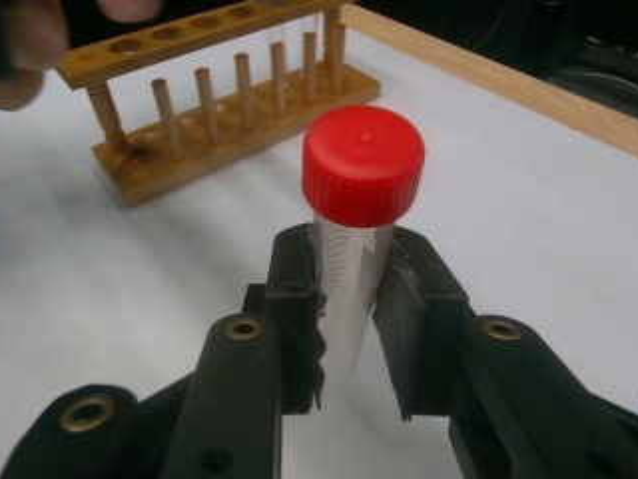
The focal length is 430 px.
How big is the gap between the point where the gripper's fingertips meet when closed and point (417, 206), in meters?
0.201

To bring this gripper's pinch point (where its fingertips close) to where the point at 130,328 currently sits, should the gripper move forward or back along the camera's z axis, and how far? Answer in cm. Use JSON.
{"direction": "forward", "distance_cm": 11.9}

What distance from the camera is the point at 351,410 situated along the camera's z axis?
8.05 inches

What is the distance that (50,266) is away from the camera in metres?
0.260

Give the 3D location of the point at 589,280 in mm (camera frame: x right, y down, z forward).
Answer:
(159, 24, 259)

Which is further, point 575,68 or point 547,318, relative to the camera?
point 575,68

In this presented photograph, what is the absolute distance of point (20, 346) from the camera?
22.3 cm

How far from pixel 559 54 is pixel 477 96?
1.462 metres

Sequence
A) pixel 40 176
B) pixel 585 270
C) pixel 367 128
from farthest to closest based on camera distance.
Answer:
pixel 40 176
pixel 585 270
pixel 367 128

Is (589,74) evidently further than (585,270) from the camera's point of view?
Yes

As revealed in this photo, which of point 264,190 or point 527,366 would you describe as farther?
point 264,190

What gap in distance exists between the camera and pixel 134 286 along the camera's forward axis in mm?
251

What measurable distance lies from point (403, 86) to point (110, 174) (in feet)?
0.895

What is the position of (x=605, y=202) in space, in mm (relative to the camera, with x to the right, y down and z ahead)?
(198, -26, 306)

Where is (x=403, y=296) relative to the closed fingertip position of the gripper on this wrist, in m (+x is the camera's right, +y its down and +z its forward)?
(0.010, 0.004, -0.033)

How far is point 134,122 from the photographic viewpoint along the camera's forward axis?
0.369 meters

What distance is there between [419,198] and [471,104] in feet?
0.466

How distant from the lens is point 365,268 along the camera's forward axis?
0.258ft

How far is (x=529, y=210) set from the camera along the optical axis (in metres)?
0.299

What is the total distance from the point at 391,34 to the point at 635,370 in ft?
1.498

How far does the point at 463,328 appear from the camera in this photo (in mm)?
72

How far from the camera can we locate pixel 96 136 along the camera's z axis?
355mm

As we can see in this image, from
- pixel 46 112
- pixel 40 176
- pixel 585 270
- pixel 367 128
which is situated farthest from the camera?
pixel 46 112

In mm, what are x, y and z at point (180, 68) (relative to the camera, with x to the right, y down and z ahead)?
(-140, -173, 433)

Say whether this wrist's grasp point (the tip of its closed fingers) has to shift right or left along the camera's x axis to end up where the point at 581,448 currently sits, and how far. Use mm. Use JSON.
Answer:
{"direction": "right", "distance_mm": 23}

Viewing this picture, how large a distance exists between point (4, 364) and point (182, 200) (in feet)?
0.466

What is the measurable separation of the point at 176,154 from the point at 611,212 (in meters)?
0.303
